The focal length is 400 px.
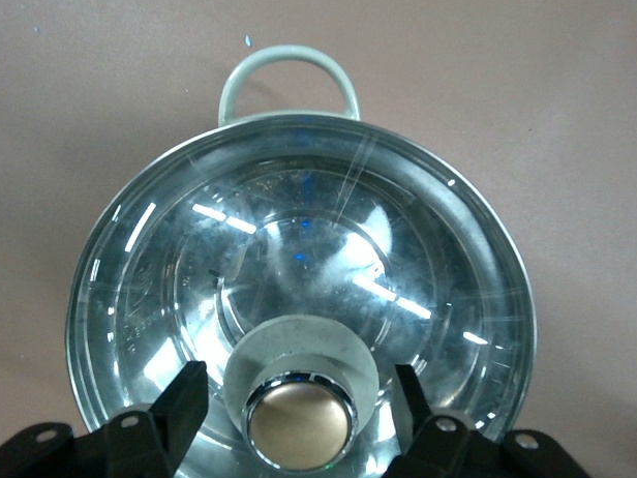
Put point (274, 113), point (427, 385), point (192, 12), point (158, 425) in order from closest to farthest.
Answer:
point (158, 425)
point (274, 113)
point (427, 385)
point (192, 12)

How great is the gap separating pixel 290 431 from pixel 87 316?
106 mm

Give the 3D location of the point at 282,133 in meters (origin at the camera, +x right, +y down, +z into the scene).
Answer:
(-0.015, -0.045, 0.173)

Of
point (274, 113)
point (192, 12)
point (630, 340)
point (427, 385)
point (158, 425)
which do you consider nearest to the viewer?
point (158, 425)

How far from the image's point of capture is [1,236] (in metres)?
0.329

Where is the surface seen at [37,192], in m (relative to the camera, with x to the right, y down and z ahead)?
(-0.226, -0.037, 0.324)

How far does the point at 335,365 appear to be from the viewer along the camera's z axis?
0.144m

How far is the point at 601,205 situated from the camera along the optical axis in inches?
12.86

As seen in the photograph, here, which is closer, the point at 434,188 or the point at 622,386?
the point at 434,188

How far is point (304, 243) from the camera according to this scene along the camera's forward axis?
21.8 cm

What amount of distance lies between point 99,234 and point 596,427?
0.432m

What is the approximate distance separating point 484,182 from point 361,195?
0.569 feet

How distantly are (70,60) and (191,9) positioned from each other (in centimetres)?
10.1

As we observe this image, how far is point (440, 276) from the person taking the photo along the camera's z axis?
196 millimetres

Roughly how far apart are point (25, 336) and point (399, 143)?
0.357 m

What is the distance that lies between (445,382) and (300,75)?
240 mm

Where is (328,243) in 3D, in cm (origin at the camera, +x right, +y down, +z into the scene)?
(0.5, 0.3, 21.7)

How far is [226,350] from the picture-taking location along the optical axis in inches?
8.48

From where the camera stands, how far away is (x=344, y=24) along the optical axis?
303 mm

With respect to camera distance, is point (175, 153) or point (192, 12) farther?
point (192, 12)

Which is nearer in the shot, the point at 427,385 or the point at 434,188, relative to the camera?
the point at 434,188

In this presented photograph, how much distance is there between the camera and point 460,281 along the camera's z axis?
18.7 cm

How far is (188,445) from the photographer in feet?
0.442
